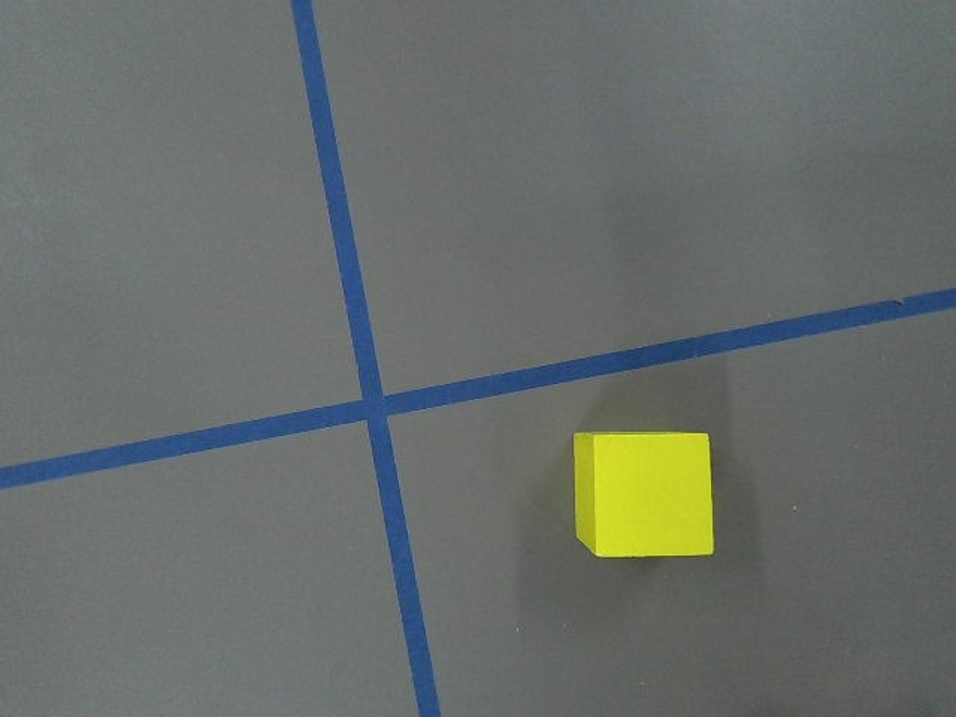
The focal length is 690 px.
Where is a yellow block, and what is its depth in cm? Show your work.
Pixel: (643, 484)
Edges: (575, 495), (709, 492)
Size in pixels = sqrt((709 - 575)**2 + (495 - 492)**2) = 134 px
True size ~ 6.0 cm
Depth = focal length * true size / size in pixels = 690 * 6.0 / 134 = 30.9 cm
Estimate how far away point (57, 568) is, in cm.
32.6
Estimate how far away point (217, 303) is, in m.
0.334
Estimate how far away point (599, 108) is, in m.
0.346
